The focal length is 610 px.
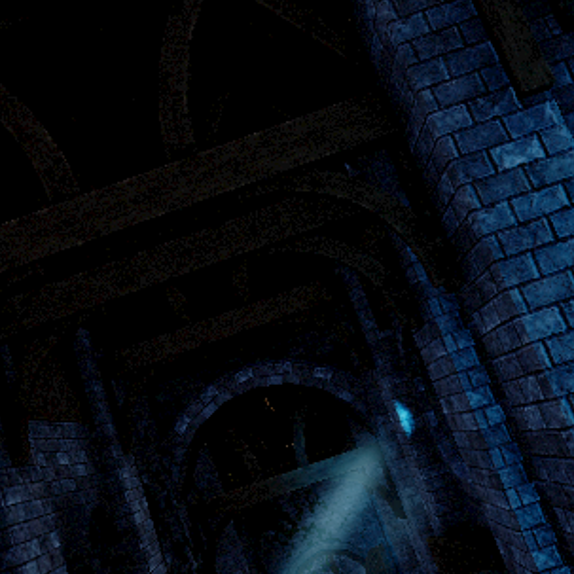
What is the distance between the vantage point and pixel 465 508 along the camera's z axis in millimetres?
8913

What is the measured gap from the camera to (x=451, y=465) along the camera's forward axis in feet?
27.4

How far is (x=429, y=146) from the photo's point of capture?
14.7 ft

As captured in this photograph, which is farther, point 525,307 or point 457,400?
point 457,400

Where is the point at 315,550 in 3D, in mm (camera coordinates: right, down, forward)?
(946, 9100, 20304)

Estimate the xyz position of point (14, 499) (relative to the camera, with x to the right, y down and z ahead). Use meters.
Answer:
(-2.71, 2.11, 5.69)

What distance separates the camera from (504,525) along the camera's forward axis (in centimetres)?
572

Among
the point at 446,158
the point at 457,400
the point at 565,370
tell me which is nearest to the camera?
the point at 565,370

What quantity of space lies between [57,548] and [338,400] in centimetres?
768

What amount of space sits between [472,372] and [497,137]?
2362 mm

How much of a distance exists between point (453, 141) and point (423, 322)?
7.76ft

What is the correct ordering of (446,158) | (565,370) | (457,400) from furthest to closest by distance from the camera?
1. (457,400)
2. (446,158)
3. (565,370)

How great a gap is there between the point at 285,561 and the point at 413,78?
19.5m

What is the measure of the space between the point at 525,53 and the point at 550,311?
5.69ft

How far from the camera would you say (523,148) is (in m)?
4.22

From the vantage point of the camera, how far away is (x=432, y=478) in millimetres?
9148

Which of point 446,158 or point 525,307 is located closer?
point 525,307

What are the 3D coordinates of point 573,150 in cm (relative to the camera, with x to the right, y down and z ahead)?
(187, -88, 421)

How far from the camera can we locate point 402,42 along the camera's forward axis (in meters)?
4.43

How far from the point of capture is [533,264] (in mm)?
4027

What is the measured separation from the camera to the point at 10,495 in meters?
5.64

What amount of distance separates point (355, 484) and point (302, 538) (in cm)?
266
